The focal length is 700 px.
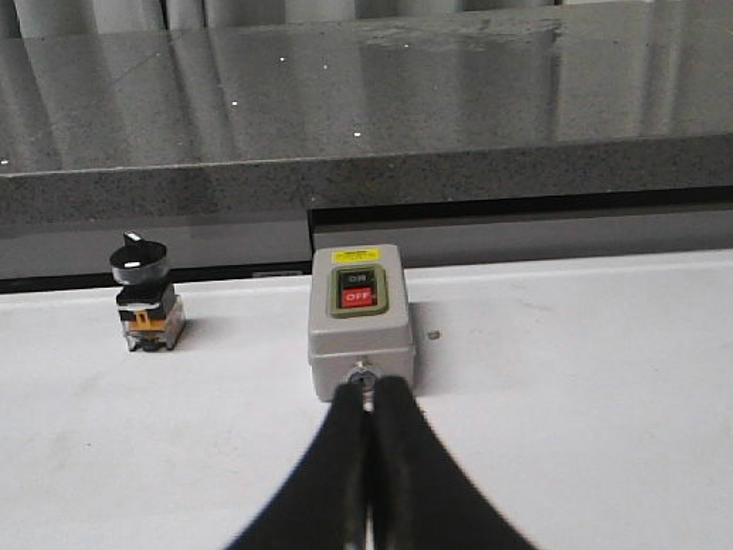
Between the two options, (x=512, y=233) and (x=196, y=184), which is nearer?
(x=196, y=184)

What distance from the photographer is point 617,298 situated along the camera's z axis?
1.557ft

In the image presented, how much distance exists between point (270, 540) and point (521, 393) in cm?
34.2

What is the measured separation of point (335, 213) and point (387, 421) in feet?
1.427

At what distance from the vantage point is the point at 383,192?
0.493 metres

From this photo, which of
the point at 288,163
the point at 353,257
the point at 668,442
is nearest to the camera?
the point at 668,442

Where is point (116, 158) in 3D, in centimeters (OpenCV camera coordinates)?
(-18.2, -8.5, 50.8)

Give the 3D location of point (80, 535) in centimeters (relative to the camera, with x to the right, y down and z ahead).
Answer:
(-13.2, 12.0, 33.1)

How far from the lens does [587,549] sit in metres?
0.304

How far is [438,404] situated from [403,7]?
0.854 metres

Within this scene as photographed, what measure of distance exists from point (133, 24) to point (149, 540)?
0.889 metres

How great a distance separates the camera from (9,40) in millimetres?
999

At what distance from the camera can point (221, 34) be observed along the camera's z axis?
0.949 m

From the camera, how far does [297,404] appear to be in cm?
40.2

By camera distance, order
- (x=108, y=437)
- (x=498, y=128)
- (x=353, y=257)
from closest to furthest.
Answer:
(x=108, y=437) → (x=353, y=257) → (x=498, y=128)

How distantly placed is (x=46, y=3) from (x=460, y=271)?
84.5 centimetres

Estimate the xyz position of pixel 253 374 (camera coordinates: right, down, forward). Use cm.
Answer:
(-6.9, 6.1, 42.8)

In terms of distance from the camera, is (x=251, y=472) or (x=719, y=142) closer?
(x=251, y=472)

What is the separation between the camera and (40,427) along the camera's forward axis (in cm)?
40.0

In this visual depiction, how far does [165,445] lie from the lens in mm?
380

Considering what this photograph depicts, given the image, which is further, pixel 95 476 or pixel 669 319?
pixel 669 319

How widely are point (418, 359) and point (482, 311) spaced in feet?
0.222

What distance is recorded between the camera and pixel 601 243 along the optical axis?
529mm
